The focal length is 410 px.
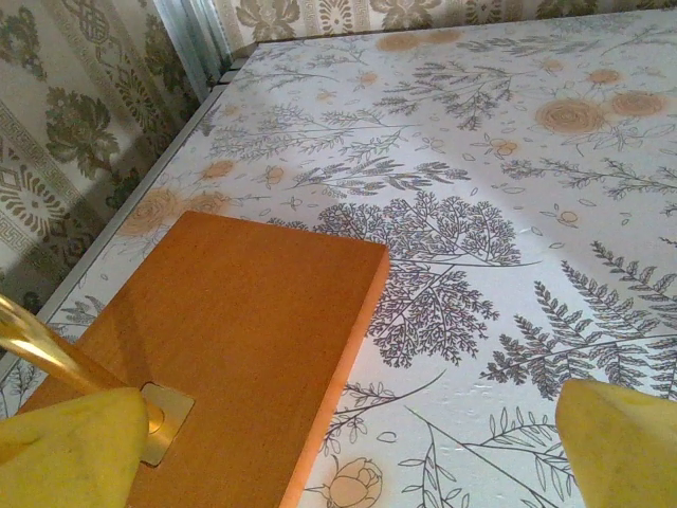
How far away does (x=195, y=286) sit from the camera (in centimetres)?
19.4

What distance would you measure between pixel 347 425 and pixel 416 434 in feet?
0.085

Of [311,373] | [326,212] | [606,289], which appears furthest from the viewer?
[326,212]

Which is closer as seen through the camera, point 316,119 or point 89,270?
point 89,270

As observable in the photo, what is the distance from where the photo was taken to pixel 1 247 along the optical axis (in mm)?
273

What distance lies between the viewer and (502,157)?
0.245 m

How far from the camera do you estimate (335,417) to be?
0.159 metres

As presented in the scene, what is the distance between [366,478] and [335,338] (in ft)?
0.167

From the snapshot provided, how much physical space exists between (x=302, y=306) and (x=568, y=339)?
0.360ft

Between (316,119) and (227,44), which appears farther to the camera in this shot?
(227,44)

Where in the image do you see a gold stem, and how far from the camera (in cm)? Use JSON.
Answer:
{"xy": [42, 355], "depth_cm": 10.9}

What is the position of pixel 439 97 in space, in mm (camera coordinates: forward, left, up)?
(300, -71, 115)

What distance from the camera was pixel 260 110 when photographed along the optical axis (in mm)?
334

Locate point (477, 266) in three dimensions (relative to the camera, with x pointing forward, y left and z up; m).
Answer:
(0.196, -0.064, -0.005)

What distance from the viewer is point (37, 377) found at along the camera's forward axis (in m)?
0.197

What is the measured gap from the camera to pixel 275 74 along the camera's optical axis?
0.374 m

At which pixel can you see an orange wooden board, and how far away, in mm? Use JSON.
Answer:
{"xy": [233, 349], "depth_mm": 167}

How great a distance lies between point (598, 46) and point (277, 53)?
0.278m

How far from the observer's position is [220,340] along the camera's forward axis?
6.74 inches
